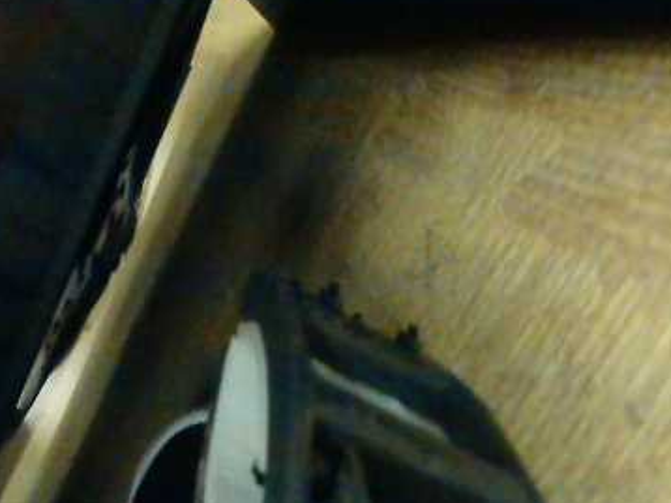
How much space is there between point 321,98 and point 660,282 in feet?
0.384

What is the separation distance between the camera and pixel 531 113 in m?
0.108

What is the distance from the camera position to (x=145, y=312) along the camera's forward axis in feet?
0.811

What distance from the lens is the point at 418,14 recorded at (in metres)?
0.142

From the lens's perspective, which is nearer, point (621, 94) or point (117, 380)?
point (621, 94)

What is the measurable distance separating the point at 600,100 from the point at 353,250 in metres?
0.060

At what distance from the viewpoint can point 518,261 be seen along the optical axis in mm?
100

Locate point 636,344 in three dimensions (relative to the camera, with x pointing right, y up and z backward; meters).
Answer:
(0.039, -0.012, -0.083)

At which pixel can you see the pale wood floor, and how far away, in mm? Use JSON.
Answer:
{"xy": [602, 261], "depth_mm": 89}

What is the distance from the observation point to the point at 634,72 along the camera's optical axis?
9.6 cm

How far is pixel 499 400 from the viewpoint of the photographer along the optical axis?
9.4 cm

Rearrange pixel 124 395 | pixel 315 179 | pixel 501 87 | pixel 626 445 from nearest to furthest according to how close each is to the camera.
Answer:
pixel 626 445 → pixel 501 87 → pixel 315 179 → pixel 124 395

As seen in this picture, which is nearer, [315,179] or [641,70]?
[641,70]

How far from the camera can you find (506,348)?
9.6 cm

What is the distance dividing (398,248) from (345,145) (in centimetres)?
4.4

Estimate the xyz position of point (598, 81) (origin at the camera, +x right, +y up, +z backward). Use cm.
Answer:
(4.3, 2.9, -10.0)

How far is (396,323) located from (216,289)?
0.309 feet

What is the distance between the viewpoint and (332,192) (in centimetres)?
15.1
